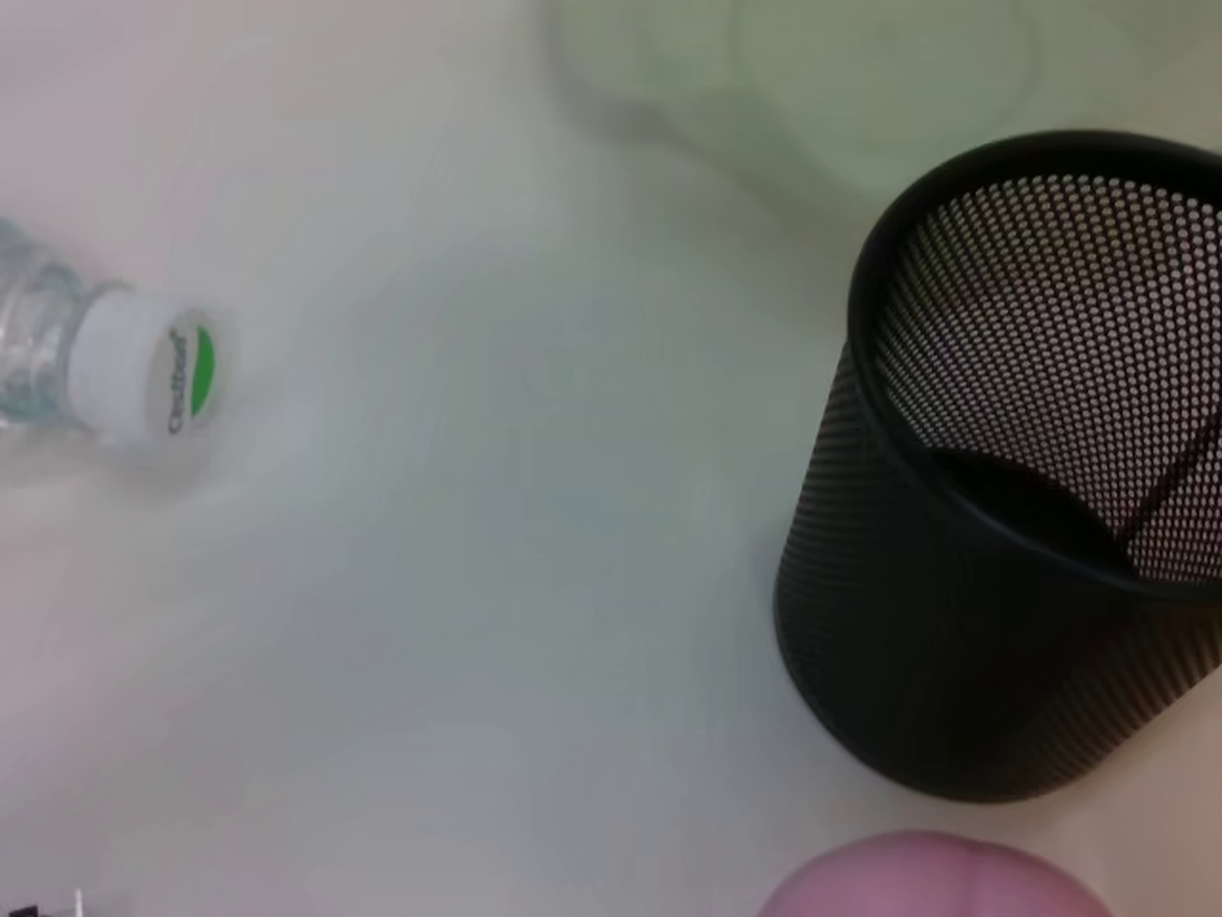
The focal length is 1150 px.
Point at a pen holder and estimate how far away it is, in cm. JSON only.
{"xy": [1012, 554], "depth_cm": 15.5}
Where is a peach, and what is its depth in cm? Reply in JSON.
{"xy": [936, 883], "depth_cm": 22.0}
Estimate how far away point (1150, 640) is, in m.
0.165
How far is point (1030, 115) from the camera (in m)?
0.340
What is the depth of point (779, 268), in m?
0.309
